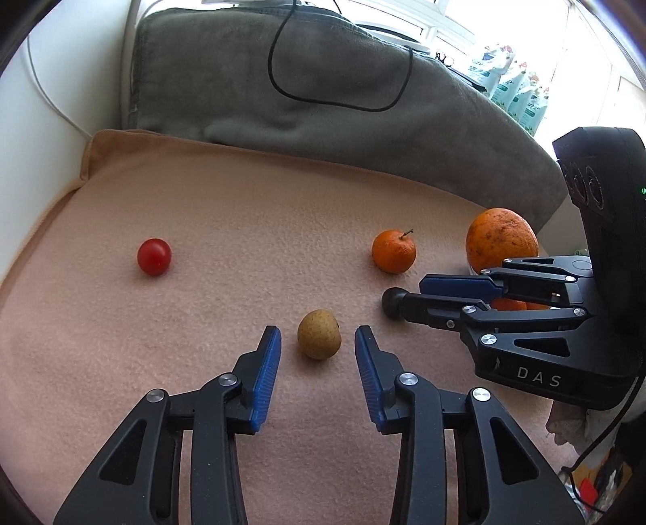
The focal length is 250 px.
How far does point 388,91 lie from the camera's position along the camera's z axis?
227 mm

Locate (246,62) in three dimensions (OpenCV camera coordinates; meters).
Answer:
(-0.079, -0.227, 0.195)

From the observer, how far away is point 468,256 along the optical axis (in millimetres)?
192

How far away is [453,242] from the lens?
26.8 cm

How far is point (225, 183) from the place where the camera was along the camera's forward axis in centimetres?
22.5

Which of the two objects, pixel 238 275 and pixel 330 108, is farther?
pixel 330 108

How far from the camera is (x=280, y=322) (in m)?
0.146

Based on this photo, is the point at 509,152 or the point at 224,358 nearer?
the point at 224,358

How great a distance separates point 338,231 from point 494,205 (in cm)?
36.1

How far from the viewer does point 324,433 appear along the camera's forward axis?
0.344 feet

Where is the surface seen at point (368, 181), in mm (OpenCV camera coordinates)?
(65, -113, 301)

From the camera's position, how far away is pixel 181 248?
6.36 inches

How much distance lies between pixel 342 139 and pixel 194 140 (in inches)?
7.13

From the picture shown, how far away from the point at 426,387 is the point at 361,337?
41mm

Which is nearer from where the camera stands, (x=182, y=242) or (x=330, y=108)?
(x=182, y=242)

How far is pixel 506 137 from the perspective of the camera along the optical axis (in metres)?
0.263

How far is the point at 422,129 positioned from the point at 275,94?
18.0 cm

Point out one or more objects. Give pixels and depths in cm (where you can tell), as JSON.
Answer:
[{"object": "peach-coloured blanket", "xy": [202, 194], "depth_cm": 20.6}, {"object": "black cable", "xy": [277, 87]}, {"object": "grey blanket", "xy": [226, 80], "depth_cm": 20.9}]
